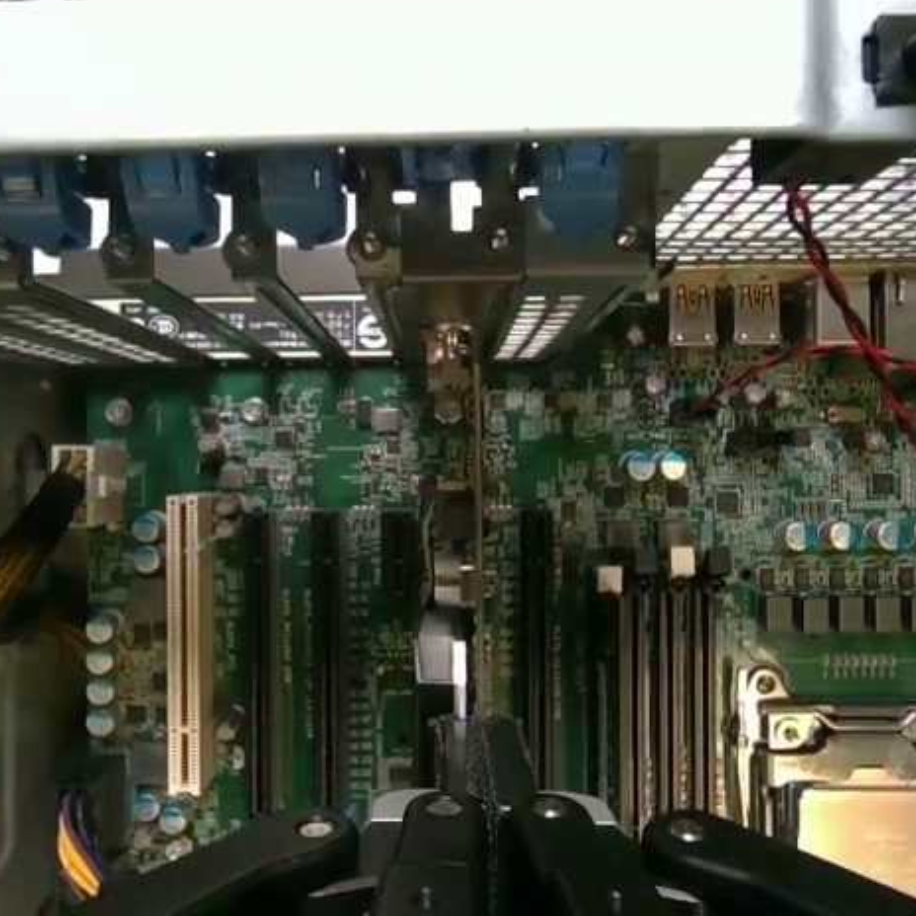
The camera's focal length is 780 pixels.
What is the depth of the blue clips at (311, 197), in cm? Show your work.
Actual span ≈ 1.2 cm
Opposite edges: (262, 200), (343, 196)
Span in the image = √((343 − 262)² + (200 − 196)²) = 81 px
Distance = focal length × actual span / span in the image = 780 × 1.2 / 81 = 11.6 cm
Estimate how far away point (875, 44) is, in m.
0.082
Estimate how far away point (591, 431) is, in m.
0.233
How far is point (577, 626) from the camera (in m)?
0.231
